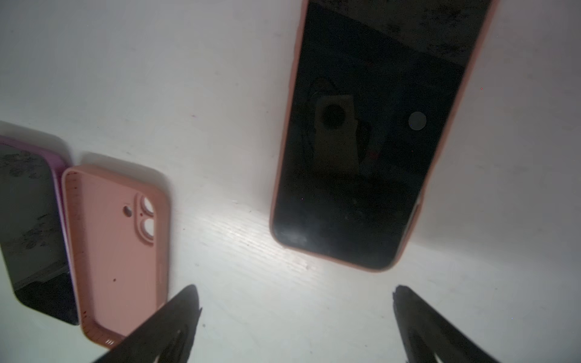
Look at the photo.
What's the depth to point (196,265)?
148mm
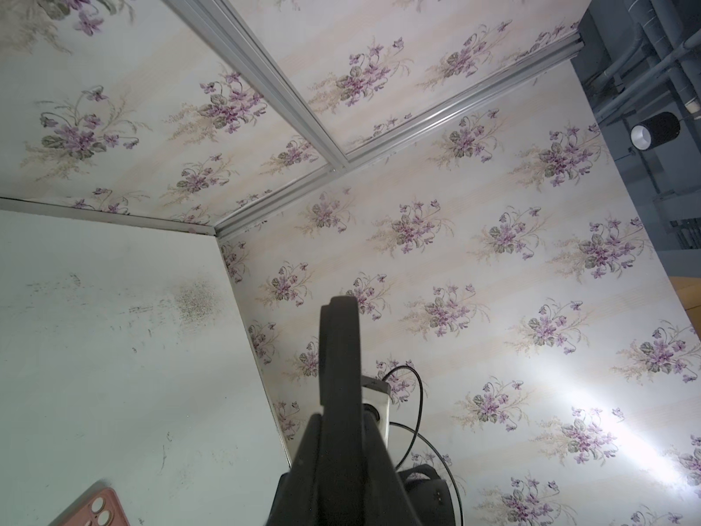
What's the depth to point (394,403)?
780mm
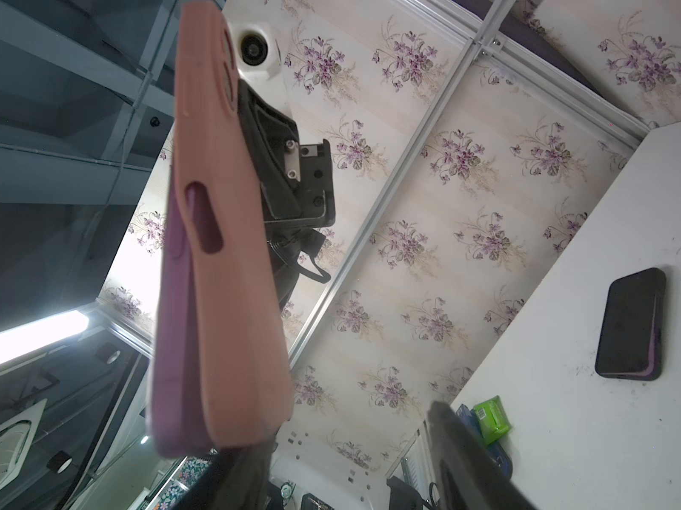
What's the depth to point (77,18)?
2043mm
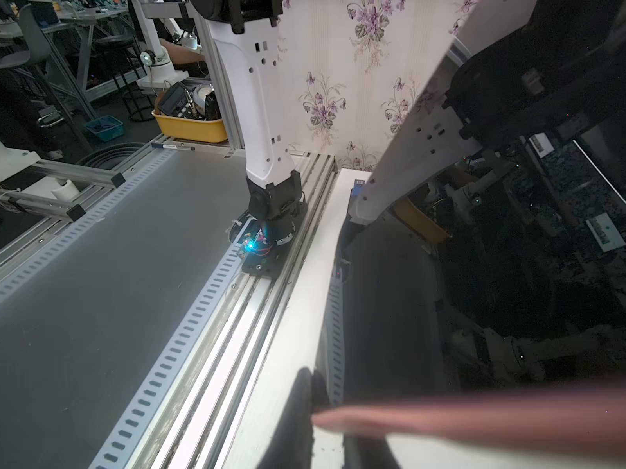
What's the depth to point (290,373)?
370mm
